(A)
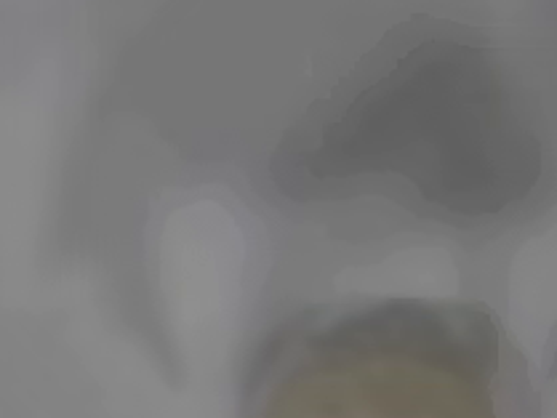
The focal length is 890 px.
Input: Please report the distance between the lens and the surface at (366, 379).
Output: 0.258 metres.
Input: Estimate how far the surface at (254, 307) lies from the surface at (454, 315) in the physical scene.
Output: 0.059 metres.
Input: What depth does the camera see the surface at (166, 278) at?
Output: 0.259 metres.
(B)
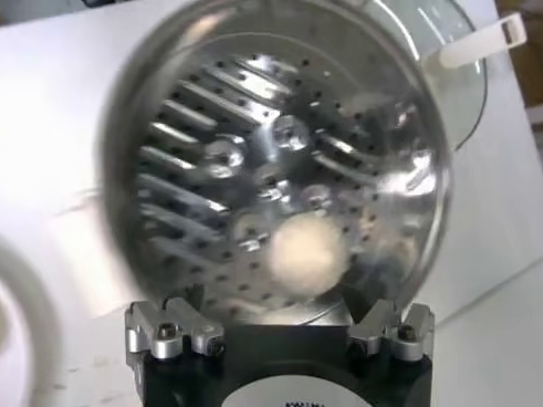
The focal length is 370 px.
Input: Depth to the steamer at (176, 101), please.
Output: 0.325 metres.
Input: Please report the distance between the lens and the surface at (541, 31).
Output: 1.702 metres.
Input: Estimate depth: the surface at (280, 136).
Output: 0.359 metres.
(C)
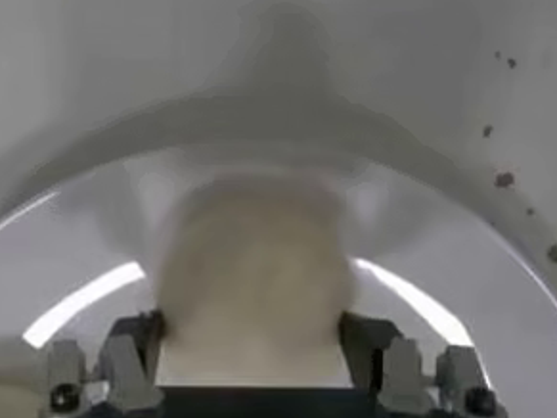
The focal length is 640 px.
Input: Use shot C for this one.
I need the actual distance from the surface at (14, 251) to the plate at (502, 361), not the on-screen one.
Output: 0.203 metres.
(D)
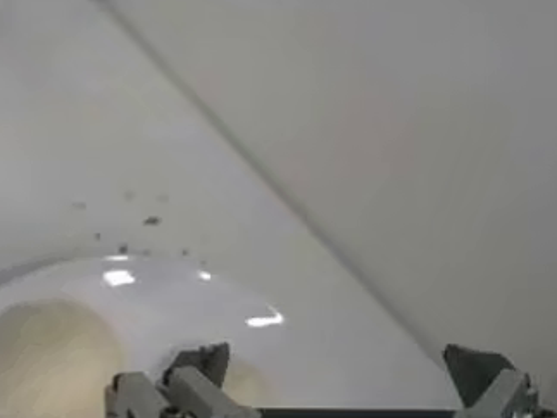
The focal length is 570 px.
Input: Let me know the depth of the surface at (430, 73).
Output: 0.480 metres.
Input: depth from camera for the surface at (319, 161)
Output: 0.572 metres.
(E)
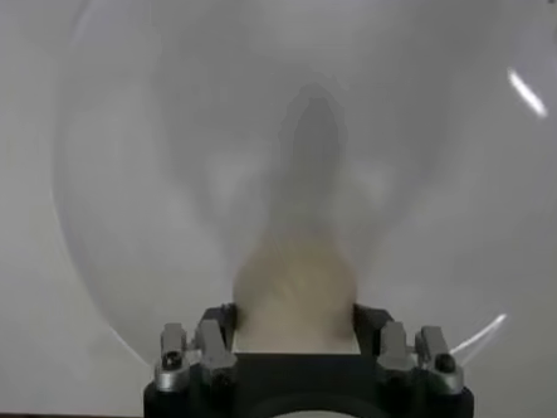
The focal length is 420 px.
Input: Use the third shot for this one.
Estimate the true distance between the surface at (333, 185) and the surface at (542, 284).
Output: 0.096 metres.
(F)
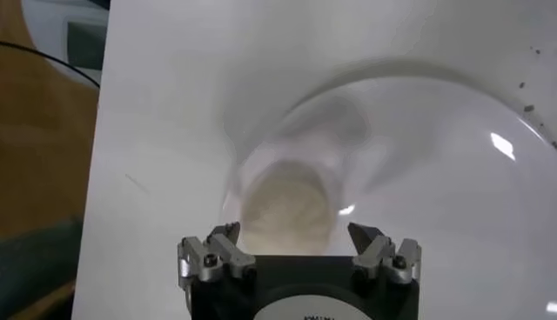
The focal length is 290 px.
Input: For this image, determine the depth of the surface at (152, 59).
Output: 0.288 metres.
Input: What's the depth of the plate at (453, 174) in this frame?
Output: 0.260 metres.
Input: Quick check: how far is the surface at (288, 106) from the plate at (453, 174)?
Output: 0.165 metres.
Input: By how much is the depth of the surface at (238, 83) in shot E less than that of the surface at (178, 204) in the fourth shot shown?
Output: 0.264 metres.
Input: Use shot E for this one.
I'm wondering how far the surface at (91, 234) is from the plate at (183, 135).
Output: 0.082 metres.
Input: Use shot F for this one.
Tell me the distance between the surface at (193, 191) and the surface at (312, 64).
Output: 0.169 metres.
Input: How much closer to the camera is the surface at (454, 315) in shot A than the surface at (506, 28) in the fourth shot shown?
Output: 0.175 metres.
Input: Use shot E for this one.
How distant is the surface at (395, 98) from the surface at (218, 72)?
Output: 0.109 metres.
